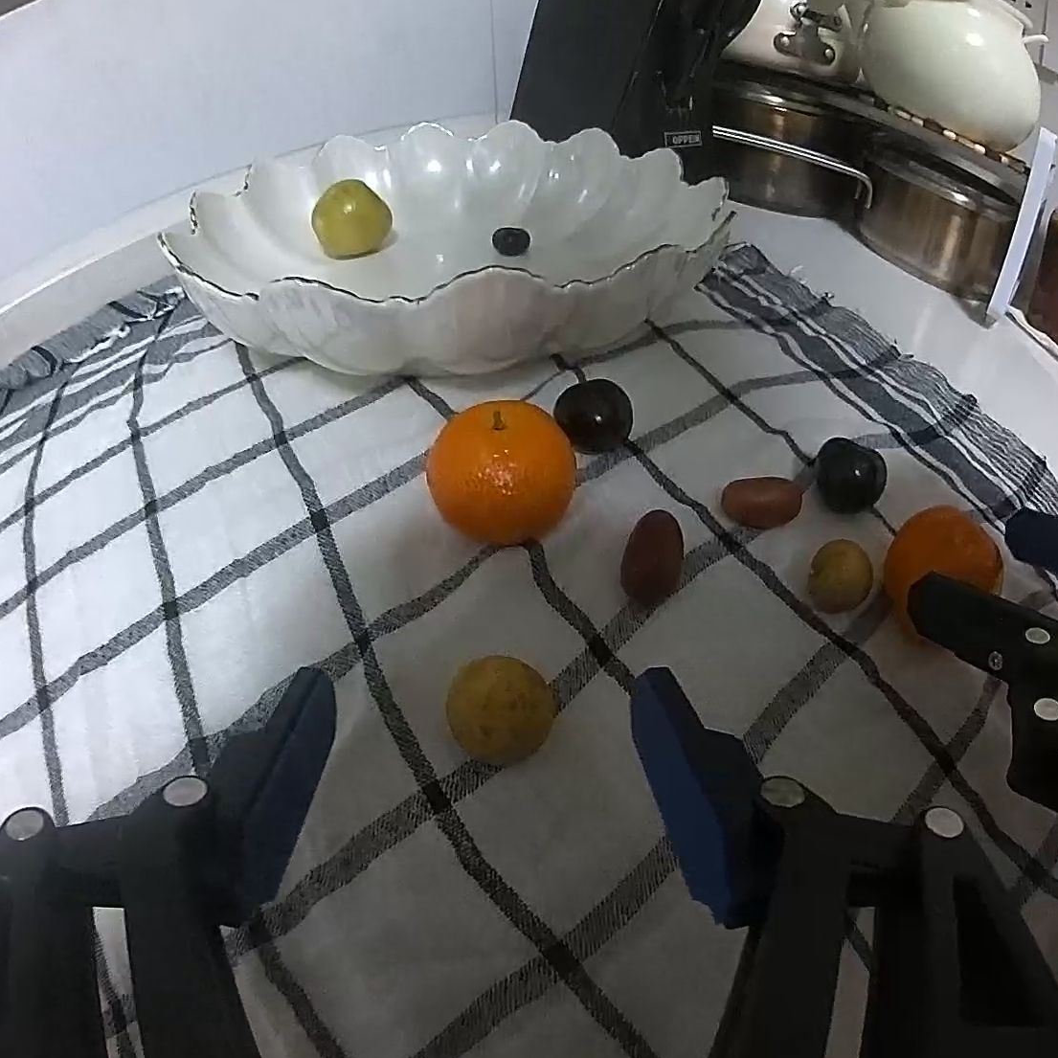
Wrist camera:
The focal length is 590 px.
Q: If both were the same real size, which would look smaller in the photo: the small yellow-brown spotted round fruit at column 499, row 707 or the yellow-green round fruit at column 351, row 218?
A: The yellow-green round fruit
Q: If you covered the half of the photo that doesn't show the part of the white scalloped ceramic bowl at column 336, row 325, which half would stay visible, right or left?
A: Left
